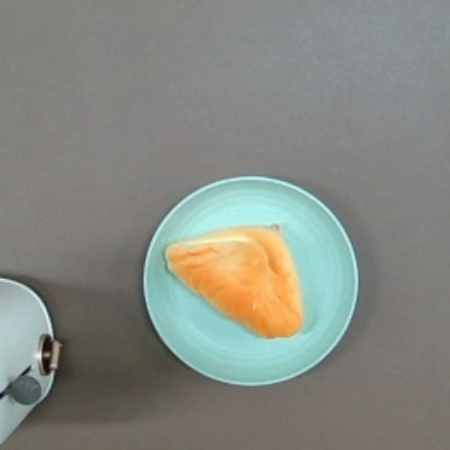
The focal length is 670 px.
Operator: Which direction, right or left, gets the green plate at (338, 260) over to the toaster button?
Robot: left
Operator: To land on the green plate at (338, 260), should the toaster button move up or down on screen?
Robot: up
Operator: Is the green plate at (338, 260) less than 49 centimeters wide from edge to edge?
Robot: Yep
